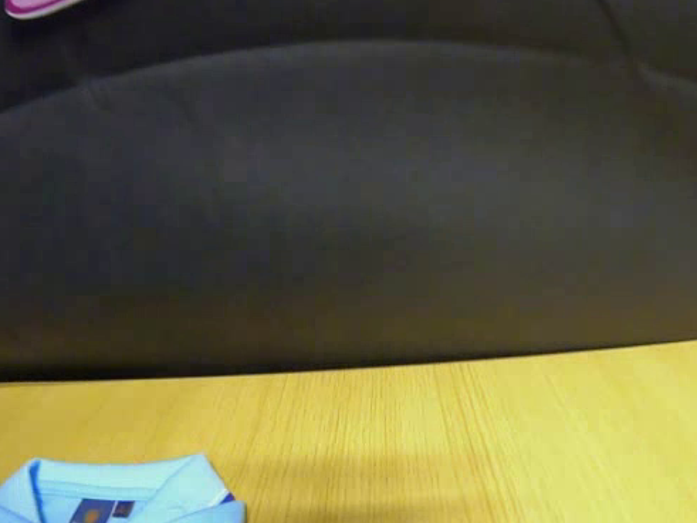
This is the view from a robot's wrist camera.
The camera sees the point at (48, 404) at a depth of 31.4 centimeters.
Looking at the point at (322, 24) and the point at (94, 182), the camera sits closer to the point at (322, 24).
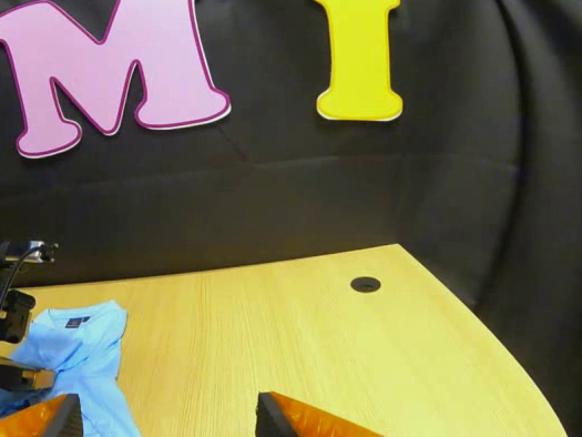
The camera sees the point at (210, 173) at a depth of 58.1 centimeters.
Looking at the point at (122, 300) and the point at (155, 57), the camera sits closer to the point at (155, 57).
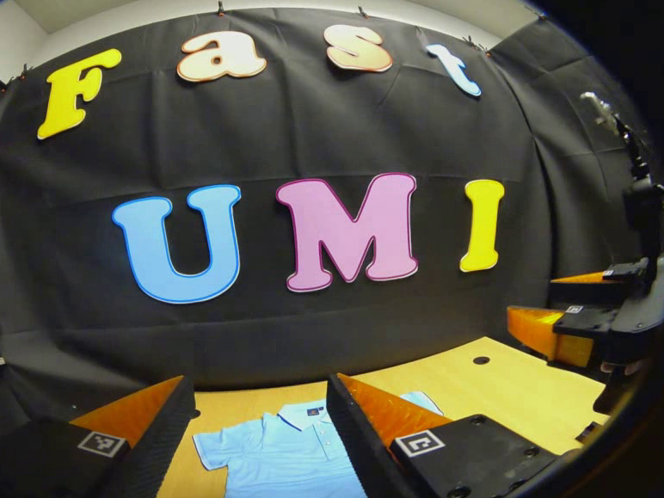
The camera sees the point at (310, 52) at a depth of 57.4 centimeters.
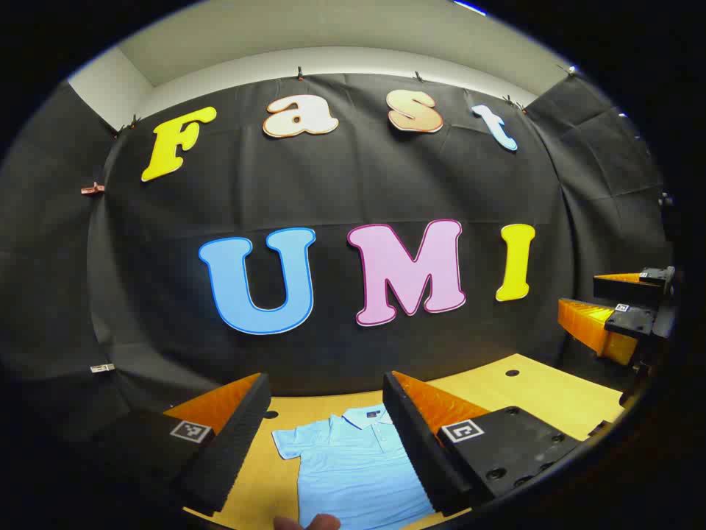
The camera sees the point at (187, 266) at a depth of 57.5 centimeters.
